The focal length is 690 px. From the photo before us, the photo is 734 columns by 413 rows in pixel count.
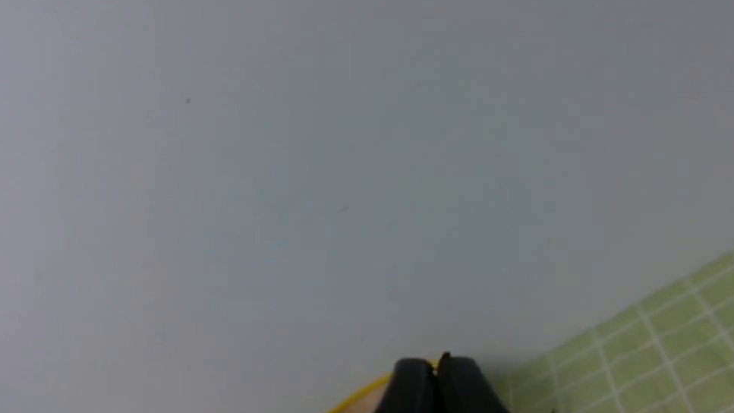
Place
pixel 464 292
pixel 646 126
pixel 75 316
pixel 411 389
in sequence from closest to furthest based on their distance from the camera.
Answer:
pixel 411 389 < pixel 646 126 < pixel 464 292 < pixel 75 316

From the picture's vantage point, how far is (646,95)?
559 millimetres

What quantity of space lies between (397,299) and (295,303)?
102 millimetres

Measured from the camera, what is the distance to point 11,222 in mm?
710

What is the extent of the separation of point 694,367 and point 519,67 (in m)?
0.274

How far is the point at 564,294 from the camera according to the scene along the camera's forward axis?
0.632m

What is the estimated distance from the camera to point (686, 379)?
0.493 metres

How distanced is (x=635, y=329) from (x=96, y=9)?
1.796 feet

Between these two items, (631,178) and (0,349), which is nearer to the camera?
(631,178)

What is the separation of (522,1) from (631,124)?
0.137m

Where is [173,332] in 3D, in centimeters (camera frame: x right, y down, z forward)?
(-19.9, 13.0, 72.3)

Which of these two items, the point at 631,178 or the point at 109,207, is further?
the point at 109,207

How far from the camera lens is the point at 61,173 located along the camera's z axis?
2.233ft

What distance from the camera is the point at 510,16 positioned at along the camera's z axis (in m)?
0.558

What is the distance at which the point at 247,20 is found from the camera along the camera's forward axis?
60.0cm

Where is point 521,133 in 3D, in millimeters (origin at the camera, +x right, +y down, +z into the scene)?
(133, -63, 588)

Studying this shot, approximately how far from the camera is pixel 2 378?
0.785 meters

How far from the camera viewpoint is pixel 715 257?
594 millimetres

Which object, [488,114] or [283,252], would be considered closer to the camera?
[488,114]

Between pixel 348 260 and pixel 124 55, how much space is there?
26.9 centimetres

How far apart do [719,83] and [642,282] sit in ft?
0.609

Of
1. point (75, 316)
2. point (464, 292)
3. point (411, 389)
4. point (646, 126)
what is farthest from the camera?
point (75, 316)

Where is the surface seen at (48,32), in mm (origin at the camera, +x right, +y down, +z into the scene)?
(-279, -153, 635)
